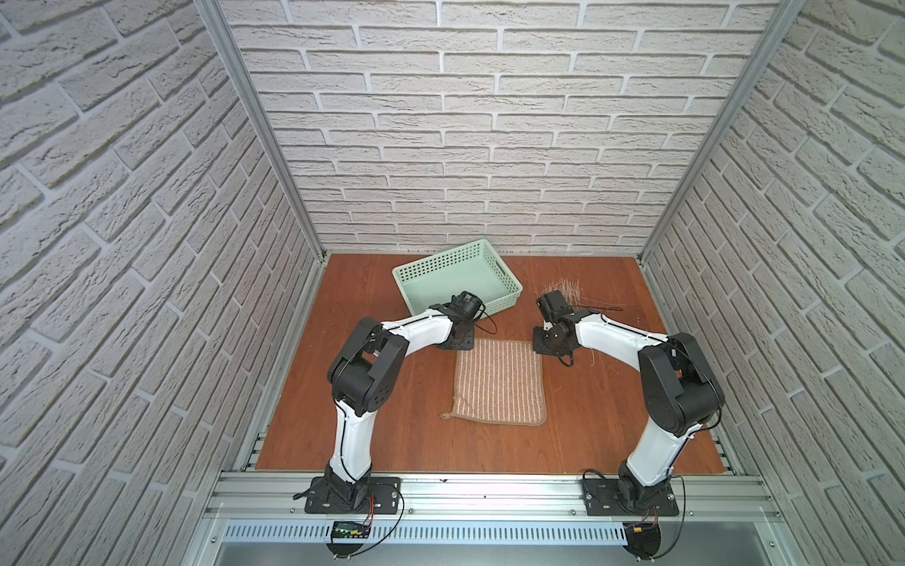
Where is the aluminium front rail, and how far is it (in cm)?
(503, 519), 74.2 cm
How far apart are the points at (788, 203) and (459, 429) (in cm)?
87.9
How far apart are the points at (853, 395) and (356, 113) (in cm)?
118.7
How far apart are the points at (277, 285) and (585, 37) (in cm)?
101.4
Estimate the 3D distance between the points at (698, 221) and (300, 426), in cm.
122.4
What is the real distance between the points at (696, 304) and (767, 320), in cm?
23.5
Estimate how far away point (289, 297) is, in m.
1.08
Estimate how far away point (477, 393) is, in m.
0.90
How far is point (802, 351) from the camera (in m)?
0.68
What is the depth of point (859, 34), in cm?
58.4
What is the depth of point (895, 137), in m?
0.53
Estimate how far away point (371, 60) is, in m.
0.79
